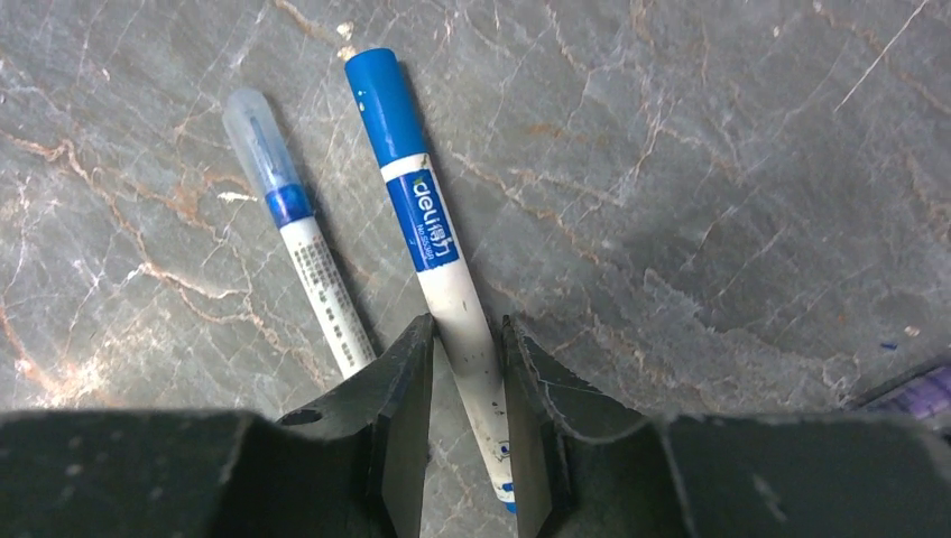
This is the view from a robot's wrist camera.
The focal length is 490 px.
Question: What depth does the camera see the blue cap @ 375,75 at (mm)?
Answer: 133 mm.

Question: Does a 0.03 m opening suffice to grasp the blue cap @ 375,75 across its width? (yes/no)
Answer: Yes.

